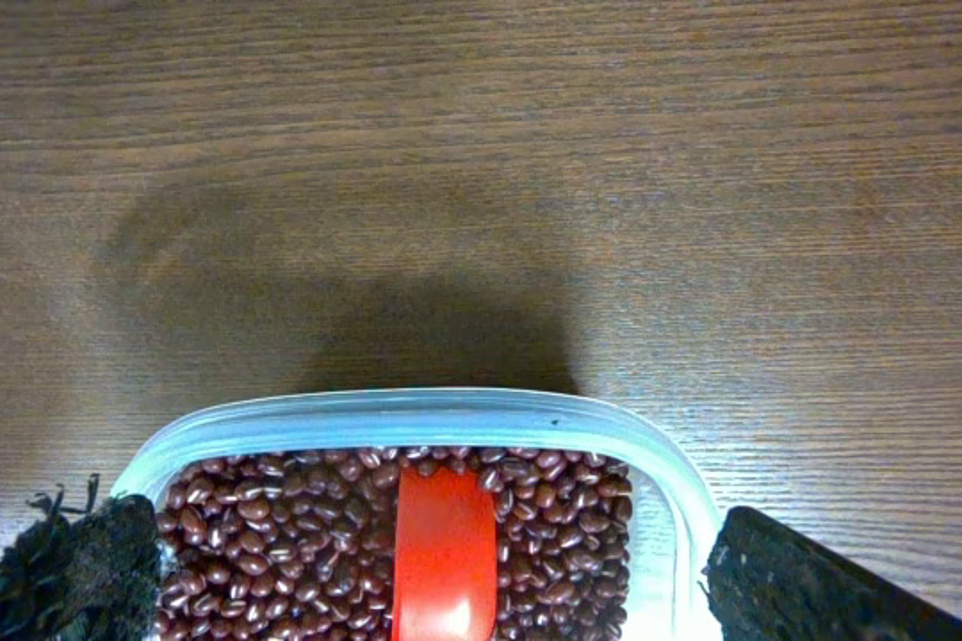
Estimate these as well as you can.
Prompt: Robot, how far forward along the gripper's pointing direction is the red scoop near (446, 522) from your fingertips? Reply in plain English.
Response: In the gripper's forward direction, the gap from the tips to the red scoop near (446, 522) measures 0.052 meters.

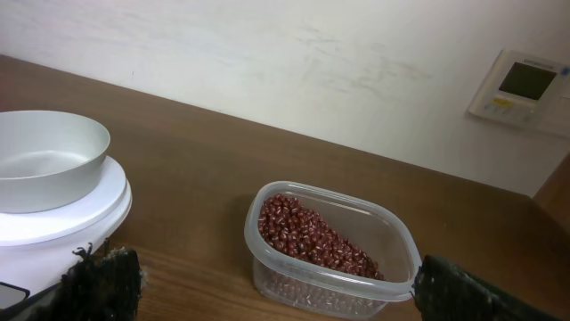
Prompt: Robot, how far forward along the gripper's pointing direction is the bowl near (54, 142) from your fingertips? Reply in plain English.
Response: In the gripper's forward direction, the gap from the tips to the bowl near (54, 142) measures 0.213 meters.

